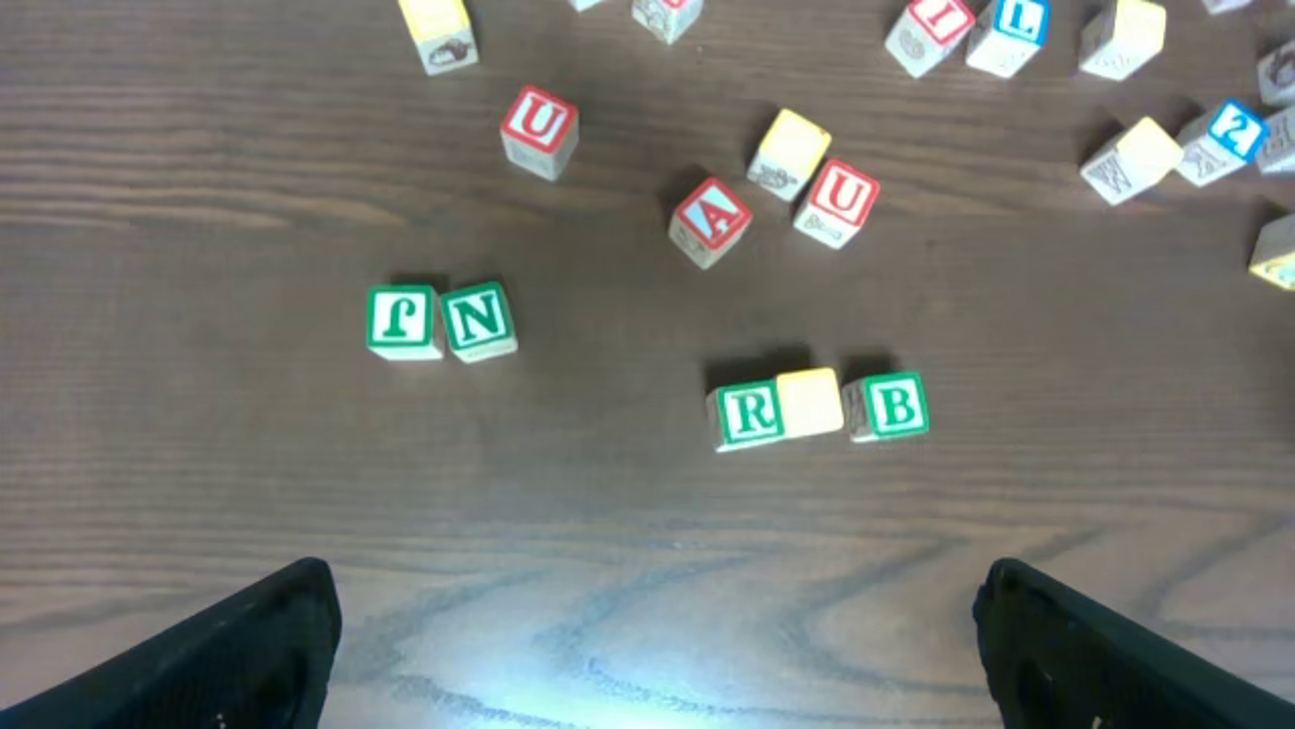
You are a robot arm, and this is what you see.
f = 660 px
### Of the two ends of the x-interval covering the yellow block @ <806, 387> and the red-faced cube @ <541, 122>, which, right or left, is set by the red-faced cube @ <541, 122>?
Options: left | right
left

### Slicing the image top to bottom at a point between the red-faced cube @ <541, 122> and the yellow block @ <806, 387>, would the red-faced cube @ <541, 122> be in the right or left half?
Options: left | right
left

